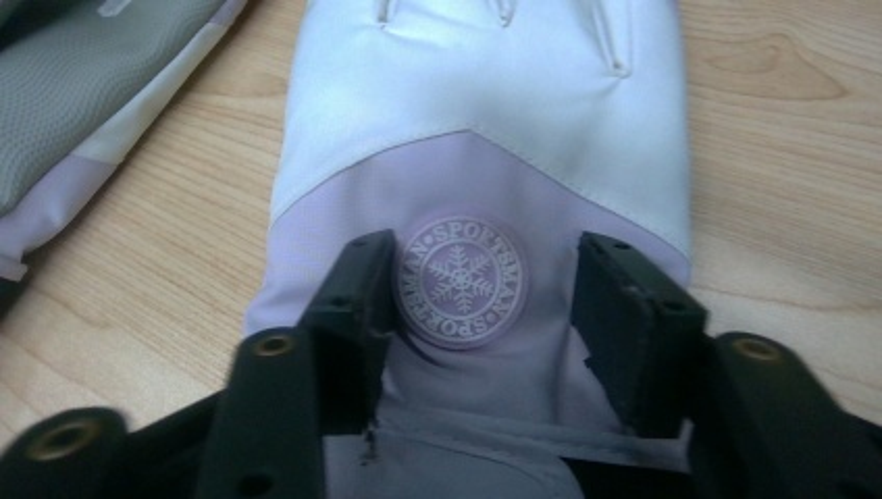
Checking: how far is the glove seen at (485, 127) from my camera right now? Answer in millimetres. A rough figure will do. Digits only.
104
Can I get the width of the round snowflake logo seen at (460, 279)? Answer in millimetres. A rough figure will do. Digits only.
25
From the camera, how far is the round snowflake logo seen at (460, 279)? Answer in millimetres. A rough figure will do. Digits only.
88
